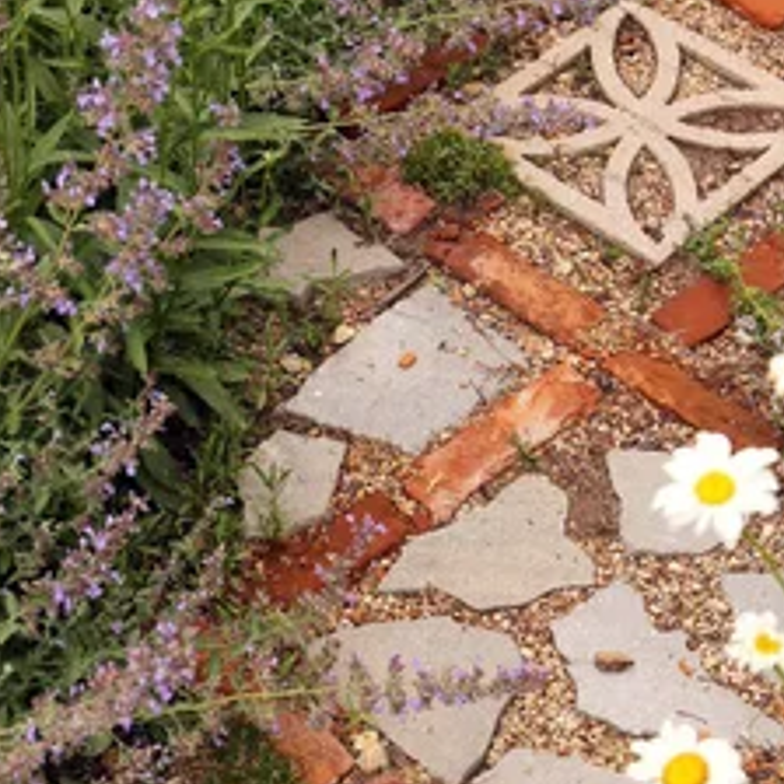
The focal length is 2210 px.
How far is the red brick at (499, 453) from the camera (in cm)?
332.8
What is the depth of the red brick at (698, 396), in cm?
337.3
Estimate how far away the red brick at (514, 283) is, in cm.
353.7
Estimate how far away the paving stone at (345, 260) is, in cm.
354.4
